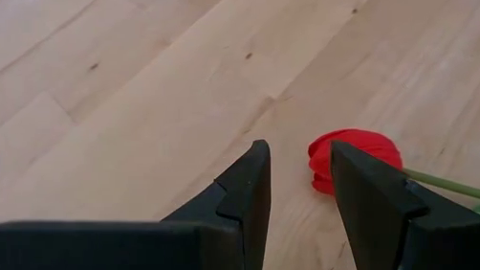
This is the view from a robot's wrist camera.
The green stem has a depth from the camera of 17 cm.
To center the green stem on the tool axis, the gripper moves 8 cm right and 4 cm down.
